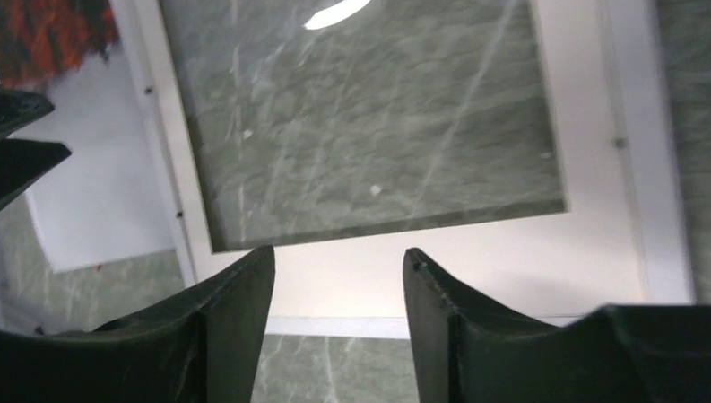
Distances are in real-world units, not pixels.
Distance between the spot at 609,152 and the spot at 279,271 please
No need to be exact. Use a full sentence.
The straight-line distance between the spot at 609,152 and the spot at 279,271 is 22 centimetres.
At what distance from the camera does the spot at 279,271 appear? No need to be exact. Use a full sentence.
Relative to the camera, the spot at 279,271 sits at a depth of 29 centimetres.
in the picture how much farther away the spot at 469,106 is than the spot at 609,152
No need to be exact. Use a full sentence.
Depth-wise, the spot at 469,106 exceeds the spot at 609,152 by 3 centimetres.
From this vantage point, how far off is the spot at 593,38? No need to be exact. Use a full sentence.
The camera is separated from the spot at 593,38 by 17 centimetres.
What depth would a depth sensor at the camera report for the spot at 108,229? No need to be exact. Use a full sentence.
Looking through the camera, the spot at 108,229 is about 41 centimetres away.
